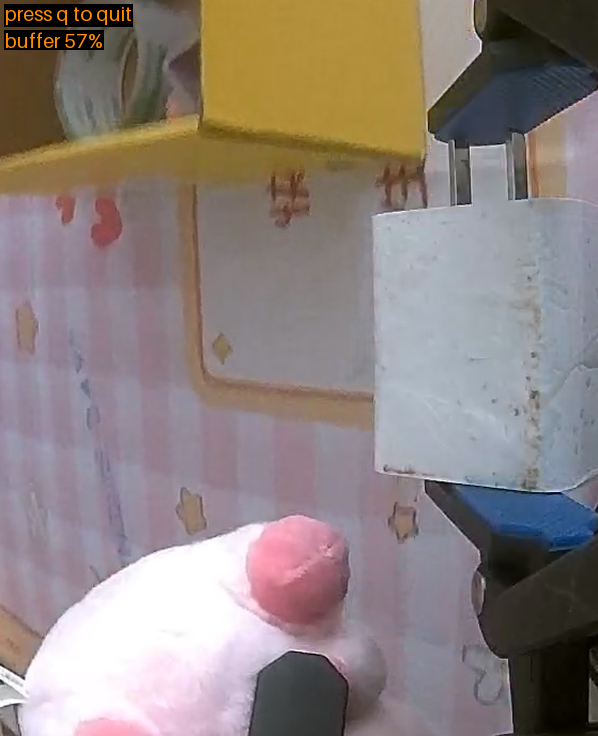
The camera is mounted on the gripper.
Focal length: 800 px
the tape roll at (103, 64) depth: 41.9cm
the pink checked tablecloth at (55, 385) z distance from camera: 52.2cm
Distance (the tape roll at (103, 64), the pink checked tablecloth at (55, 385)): 21.7cm
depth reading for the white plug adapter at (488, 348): 12.2cm
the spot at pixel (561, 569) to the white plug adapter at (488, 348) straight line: 5.0cm
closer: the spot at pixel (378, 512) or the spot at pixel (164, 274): The spot at pixel (378, 512)
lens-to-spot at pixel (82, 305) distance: 48.8cm
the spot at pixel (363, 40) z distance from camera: 27.3cm
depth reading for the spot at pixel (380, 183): 32.6cm
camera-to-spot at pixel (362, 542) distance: 35.5cm
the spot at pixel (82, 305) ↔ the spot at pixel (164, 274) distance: 8.6cm
